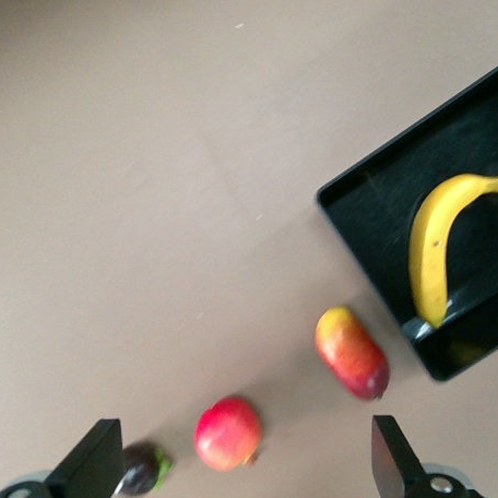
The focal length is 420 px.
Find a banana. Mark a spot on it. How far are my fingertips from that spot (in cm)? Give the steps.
Where the fingertips would meet: at (249, 426), depth ≈ 16.4 cm
Banana: at (434, 218), depth ≈ 48.0 cm
Ahead = object depth − fingertip depth = 48.0 − 16.4 = 31.6 cm
Right of the fingertips ≈ 18.9 cm
Down from the fingertips ≈ -11.7 cm
Straight-line distance = √(ahead² + right² + down²) = √(31.6² + 18.9² + (-11.7)²) = 38.6 cm
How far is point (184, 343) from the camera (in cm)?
54.4
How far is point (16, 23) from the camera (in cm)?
50.1
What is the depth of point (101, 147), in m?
0.516
